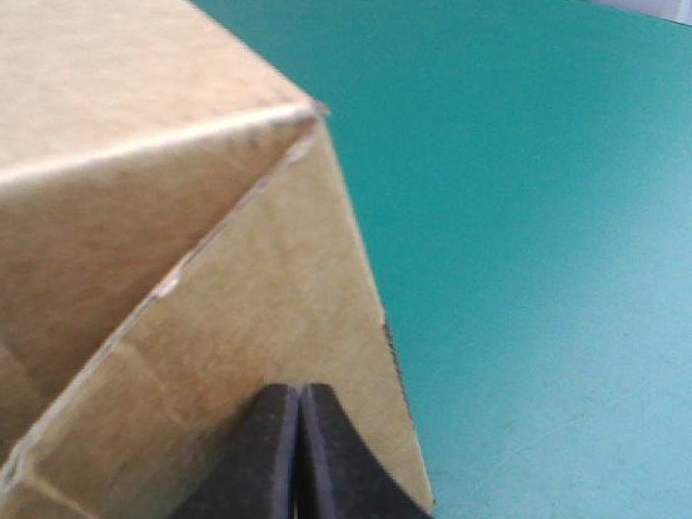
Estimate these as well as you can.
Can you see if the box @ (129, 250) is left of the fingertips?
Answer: yes
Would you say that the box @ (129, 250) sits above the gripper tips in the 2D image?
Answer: yes
